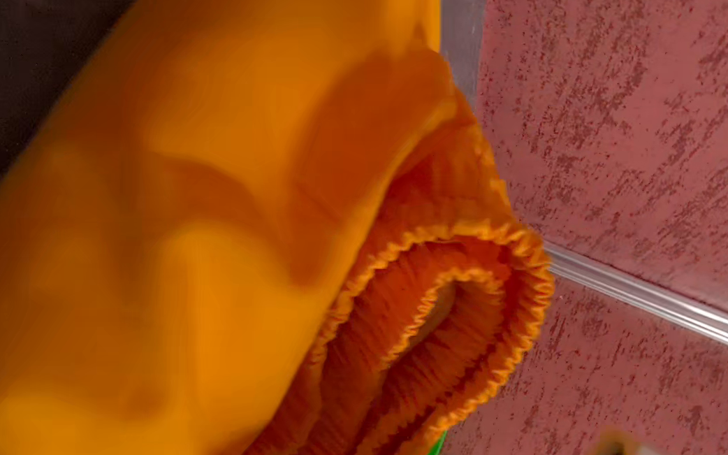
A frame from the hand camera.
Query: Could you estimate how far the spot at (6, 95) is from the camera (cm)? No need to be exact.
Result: 9 centimeters
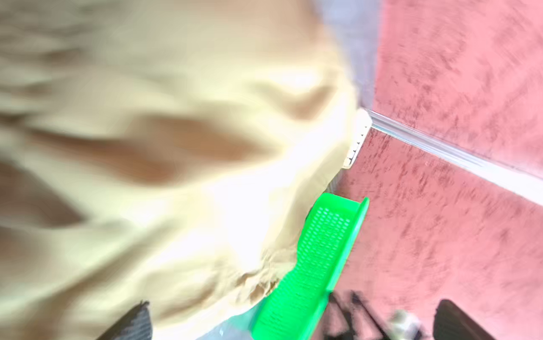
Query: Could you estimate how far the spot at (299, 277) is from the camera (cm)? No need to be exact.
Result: 56 centimeters
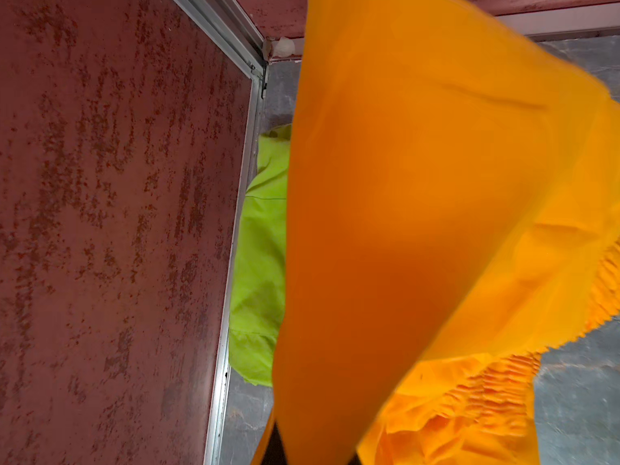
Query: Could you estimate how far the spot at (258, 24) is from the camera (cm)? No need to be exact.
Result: 34 centimeters
